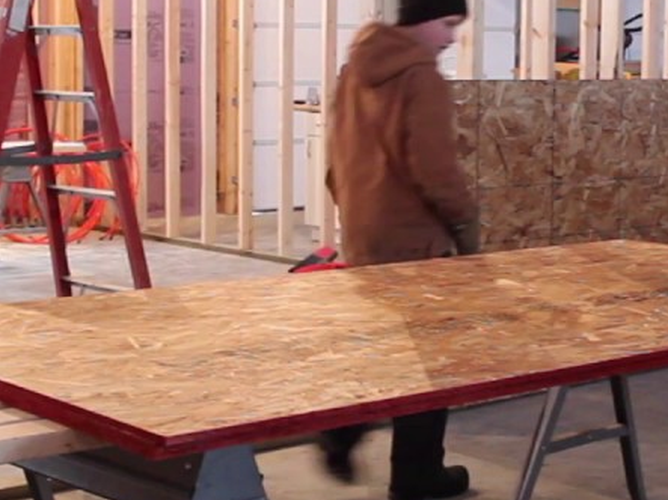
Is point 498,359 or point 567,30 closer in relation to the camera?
point 498,359

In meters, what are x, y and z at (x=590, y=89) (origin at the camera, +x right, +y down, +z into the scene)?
(1.09, -0.68, 6.75)

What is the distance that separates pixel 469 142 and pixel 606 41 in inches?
38.3

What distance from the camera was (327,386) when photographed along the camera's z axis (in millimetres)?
2710

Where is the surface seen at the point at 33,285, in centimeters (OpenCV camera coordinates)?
(-159, 19, 872)

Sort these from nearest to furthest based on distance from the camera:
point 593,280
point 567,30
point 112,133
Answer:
point 593,280, point 112,133, point 567,30

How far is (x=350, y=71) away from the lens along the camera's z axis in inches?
177

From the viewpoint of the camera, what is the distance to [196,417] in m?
2.47

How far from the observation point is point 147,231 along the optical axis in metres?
11.0

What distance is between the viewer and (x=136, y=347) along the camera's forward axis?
303 centimetres

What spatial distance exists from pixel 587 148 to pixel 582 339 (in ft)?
12.2

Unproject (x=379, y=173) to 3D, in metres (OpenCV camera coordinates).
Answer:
(0.13, -0.21, 4.49)

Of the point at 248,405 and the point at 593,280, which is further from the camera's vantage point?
the point at 593,280

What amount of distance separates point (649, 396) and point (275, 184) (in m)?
6.41

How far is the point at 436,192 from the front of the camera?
4.37 meters

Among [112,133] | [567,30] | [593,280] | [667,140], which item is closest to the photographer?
[593,280]

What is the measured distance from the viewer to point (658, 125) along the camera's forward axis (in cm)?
703

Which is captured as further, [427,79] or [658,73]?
[658,73]

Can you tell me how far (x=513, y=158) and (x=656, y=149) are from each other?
2.95 ft

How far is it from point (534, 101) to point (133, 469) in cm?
407

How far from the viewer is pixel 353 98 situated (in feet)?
14.8

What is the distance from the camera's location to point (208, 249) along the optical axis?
400 inches

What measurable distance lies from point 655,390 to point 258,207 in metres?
6.21
